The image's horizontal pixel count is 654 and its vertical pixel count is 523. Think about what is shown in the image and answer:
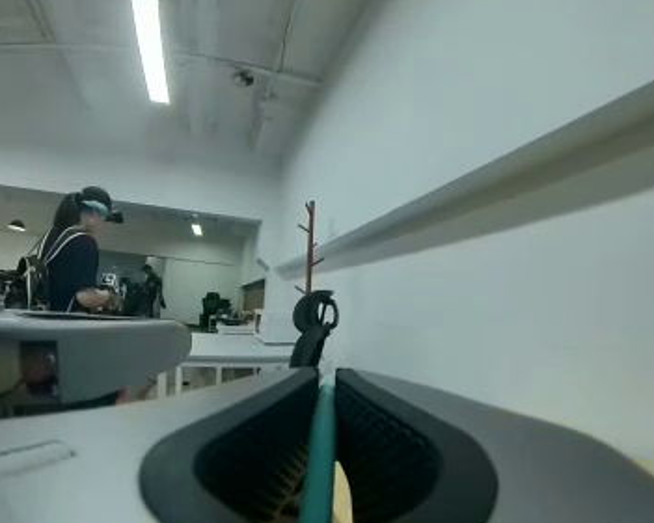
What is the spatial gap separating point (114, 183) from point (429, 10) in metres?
3.76

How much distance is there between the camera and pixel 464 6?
700 millimetres

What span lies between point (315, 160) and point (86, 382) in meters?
2.25

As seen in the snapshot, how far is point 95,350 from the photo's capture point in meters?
0.10

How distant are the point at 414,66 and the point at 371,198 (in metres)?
0.62

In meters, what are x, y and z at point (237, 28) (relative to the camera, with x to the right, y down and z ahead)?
(-0.762, -1.934, 1.835)

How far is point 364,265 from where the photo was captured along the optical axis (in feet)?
5.26

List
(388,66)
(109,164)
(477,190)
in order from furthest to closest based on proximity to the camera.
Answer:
(109,164), (388,66), (477,190)

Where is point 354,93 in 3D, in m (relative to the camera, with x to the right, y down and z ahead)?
(0.174, -1.029, 1.544)

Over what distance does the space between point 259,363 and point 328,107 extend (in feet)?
6.22

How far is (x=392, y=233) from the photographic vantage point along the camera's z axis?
1359mm

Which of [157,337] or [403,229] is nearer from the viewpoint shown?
[157,337]

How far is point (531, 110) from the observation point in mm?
535

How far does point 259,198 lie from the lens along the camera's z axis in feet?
11.79

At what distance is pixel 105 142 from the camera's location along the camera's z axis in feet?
9.66

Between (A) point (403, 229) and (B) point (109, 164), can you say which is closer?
(A) point (403, 229)

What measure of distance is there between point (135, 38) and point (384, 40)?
243.9 cm

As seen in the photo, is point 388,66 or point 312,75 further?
point 312,75

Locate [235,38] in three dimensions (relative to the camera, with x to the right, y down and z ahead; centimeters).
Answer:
(-80.1, -191.5, 192.6)

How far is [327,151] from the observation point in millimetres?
1924

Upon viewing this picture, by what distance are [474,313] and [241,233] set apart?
486.3 cm

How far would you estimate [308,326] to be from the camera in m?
0.99

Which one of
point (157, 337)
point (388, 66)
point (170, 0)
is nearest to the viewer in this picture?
point (157, 337)
